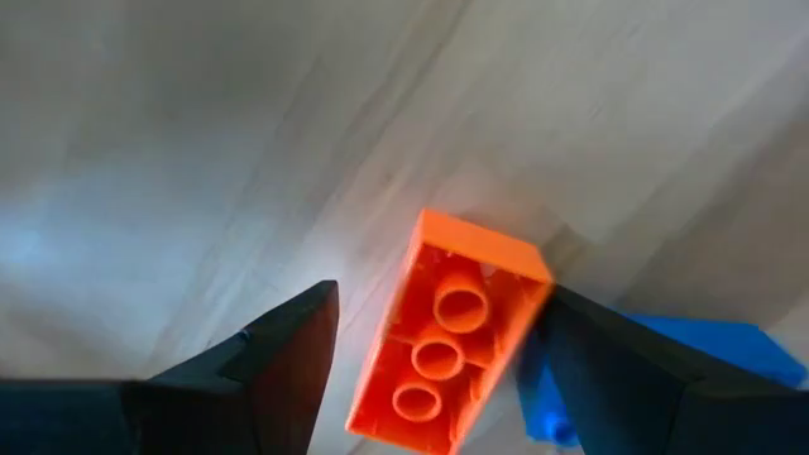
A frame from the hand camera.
Prompt: Would denying that the orange brick located at <450, 335> is to the right of the blue brick located at <727, 340> be a mistake?
Response: no

Prompt: To move the blue brick located at <727, 340> farther from the middle of the picture, which way would it have to go, left or right?
Response: right

